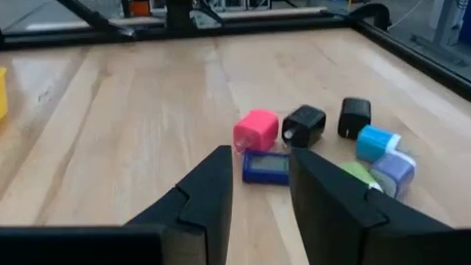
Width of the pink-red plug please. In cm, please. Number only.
4.7
